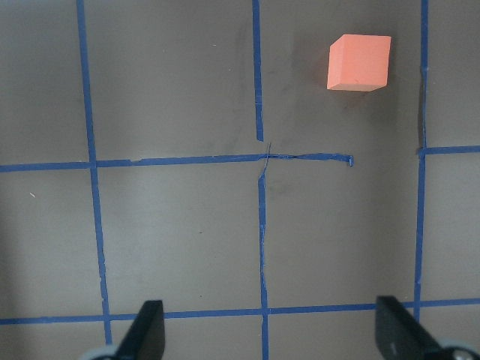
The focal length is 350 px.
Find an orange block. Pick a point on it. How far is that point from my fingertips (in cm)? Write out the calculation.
Where the fingertips would meet: at (267, 306), depth ≈ 16.0 cm
Orange block: at (360, 63), depth ≈ 43.2 cm
Forward = object depth - fingertip depth = 43.2 - 16.0 = 27.2 cm
Right of the fingertips ≈ 13.6 cm
Down from the fingertips ≈ -20.4 cm
Distance = sqrt(forward^2 + right^2 + down^2) = sqrt(27.2^2 + 13.6^2 + (-20.4)^2) = 36.6 cm
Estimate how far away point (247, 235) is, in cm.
52.3
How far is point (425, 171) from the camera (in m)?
0.513
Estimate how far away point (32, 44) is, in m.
0.484
